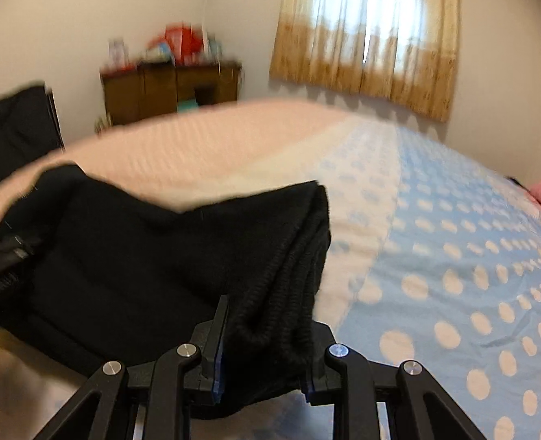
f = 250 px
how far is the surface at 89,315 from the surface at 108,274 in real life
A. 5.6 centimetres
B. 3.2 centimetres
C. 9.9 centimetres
B.
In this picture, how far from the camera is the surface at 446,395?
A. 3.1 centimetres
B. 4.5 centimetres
B.
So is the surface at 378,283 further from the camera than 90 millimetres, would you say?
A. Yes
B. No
A.
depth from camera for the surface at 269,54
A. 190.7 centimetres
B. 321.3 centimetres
A.
